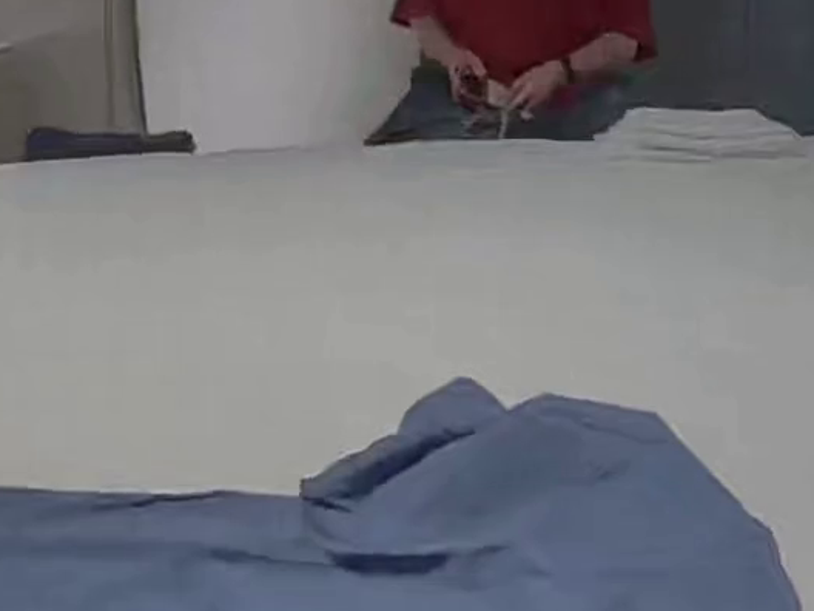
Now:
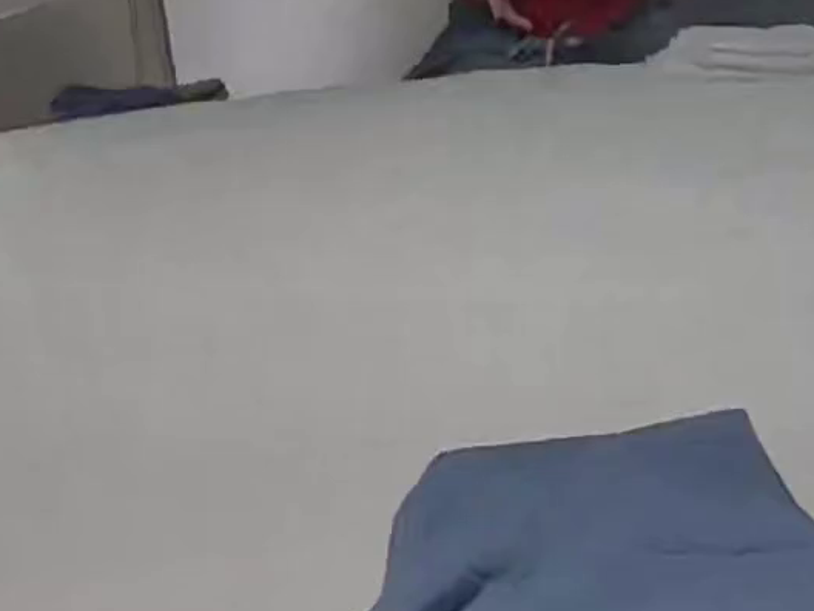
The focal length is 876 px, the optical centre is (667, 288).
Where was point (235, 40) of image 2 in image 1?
[205, 92]
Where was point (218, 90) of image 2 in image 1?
[185, 141]
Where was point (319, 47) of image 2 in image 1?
[287, 104]
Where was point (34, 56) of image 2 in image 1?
[10, 93]
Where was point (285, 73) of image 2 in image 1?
[252, 128]
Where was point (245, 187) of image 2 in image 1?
[210, 243]
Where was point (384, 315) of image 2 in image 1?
[333, 374]
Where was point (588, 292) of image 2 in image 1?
[522, 361]
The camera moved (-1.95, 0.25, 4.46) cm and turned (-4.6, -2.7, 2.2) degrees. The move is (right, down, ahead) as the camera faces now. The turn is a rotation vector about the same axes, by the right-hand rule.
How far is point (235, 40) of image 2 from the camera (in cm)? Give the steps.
Match in image 1: (205, 92)
Lens distortion: too large to triangulate
Depth by eye ≈ 257.9 cm
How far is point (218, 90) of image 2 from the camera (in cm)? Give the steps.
Match in image 1: (185, 141)
Lens distortion: too large to triangulate
Depth by eye ≈ 170.7 cm
